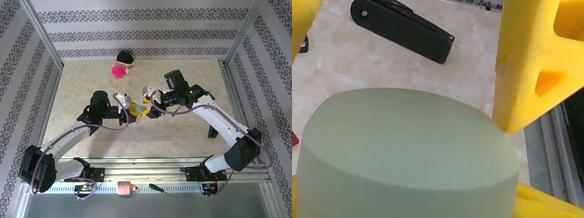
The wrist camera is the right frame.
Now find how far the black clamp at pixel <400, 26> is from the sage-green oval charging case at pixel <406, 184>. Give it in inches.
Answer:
The distance is about 18.8 inches.
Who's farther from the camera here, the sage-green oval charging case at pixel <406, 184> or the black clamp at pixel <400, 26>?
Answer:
Looks like the black clamp.
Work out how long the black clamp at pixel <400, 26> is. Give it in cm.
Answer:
Estimated 15.5 centimeters.
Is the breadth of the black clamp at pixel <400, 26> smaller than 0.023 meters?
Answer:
Nope.
